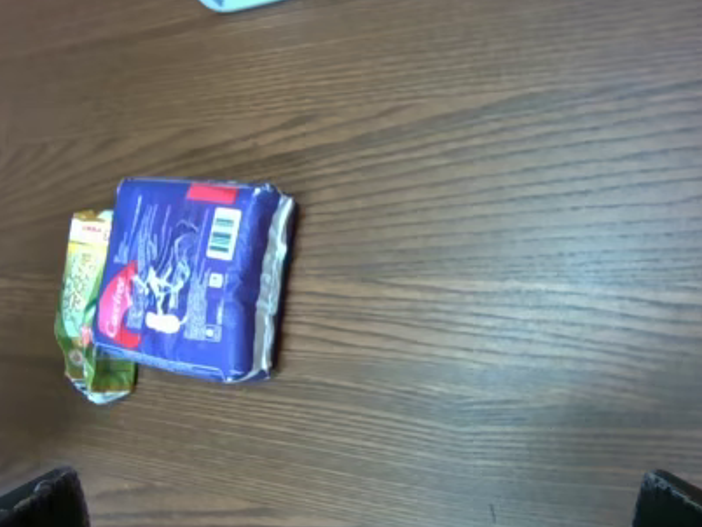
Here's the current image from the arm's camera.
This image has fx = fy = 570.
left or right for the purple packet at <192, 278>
Left for the purple packet at <192, 278>.
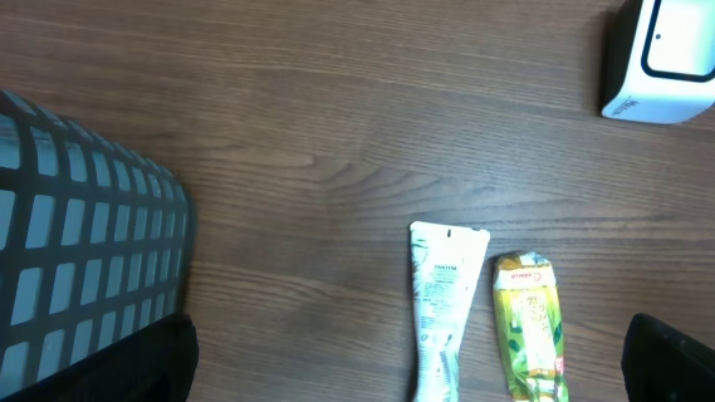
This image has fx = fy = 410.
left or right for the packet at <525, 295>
Right for the packet at <525, 295>.
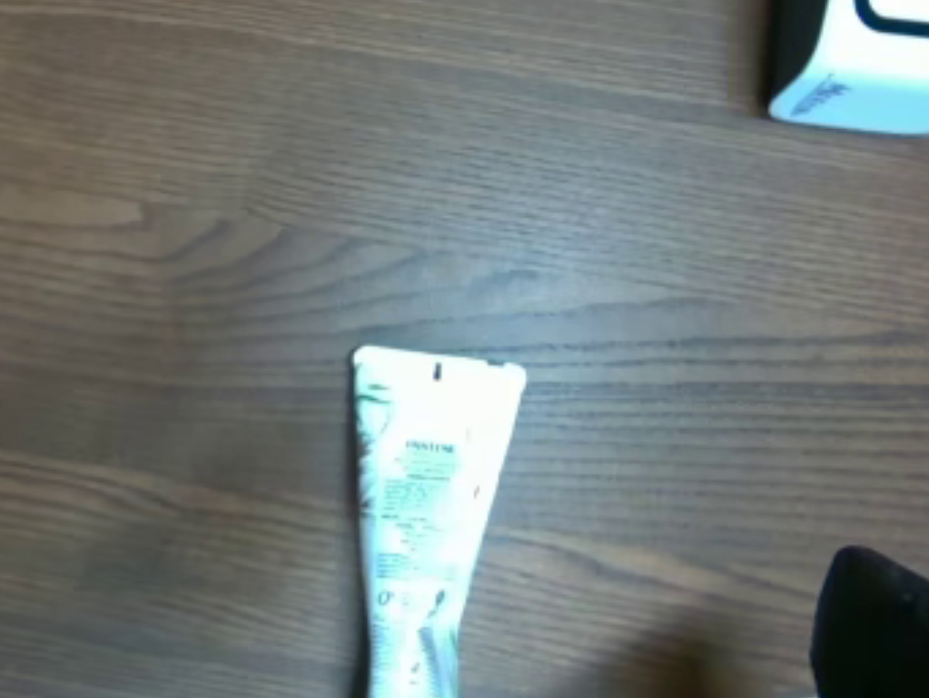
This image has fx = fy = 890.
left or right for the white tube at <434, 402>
Right for the white tube at <434, 402>.
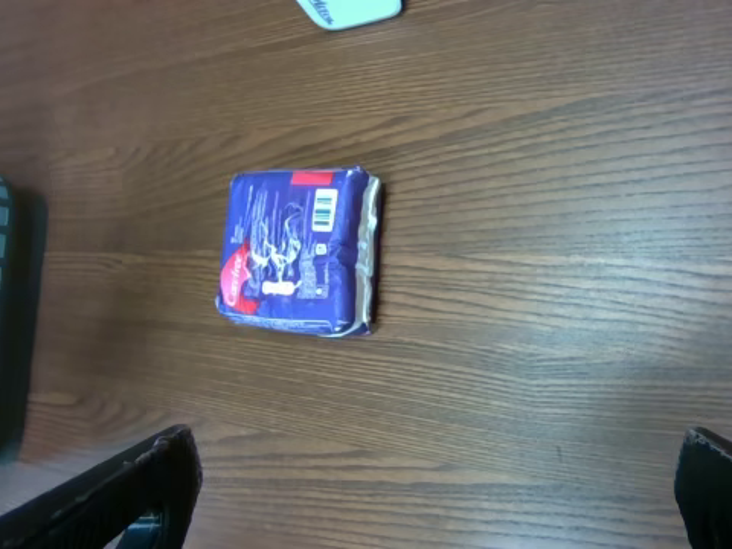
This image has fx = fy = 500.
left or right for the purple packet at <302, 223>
Left for the purple packet at <302, 223>.
